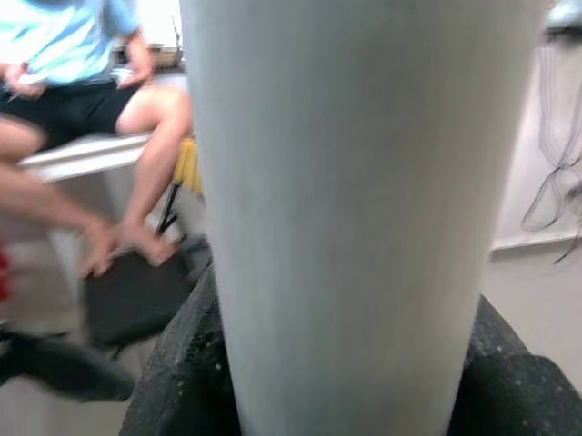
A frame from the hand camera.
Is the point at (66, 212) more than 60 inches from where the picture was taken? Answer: No.
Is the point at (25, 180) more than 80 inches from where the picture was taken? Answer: No.
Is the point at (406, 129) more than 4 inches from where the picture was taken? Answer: No.
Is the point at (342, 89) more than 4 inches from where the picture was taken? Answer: No.
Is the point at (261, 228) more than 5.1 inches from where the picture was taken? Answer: No.
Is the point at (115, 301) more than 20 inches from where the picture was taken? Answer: Yes.
